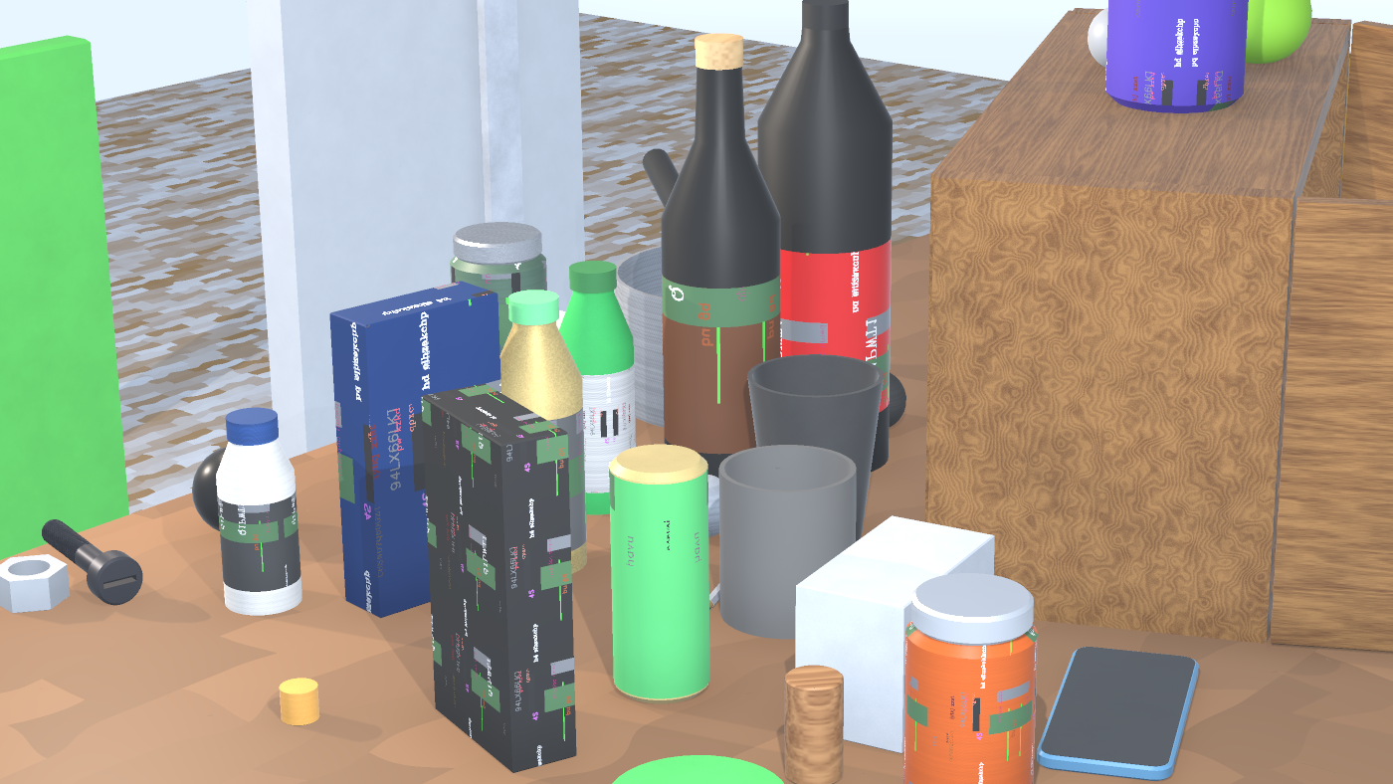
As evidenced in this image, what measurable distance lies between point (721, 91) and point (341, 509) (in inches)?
13.82

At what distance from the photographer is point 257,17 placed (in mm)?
3771

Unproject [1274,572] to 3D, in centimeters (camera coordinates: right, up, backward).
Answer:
(32.7, -10.2, -155.9)

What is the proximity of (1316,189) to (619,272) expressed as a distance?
50.4 centimetres

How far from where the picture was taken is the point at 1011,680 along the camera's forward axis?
134.3 centimetres

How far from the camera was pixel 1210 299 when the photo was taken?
1.51 metres

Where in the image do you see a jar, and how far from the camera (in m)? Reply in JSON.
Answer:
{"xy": [970, 682], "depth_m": 1.338}

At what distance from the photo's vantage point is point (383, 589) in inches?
63.27

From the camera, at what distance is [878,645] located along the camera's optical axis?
4.669ft

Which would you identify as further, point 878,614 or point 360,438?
point 360,438

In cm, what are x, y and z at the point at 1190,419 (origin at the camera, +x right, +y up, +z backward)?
(27.6, -1.5, -153.5)

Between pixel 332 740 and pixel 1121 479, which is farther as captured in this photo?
pixel 1121 479

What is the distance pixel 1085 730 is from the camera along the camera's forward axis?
1.44 m

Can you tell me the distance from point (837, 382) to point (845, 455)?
71 mm

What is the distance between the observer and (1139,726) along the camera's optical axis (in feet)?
4.74

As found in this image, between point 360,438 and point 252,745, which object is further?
point 360,438

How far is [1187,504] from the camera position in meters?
1.55

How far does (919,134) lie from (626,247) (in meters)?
1.16
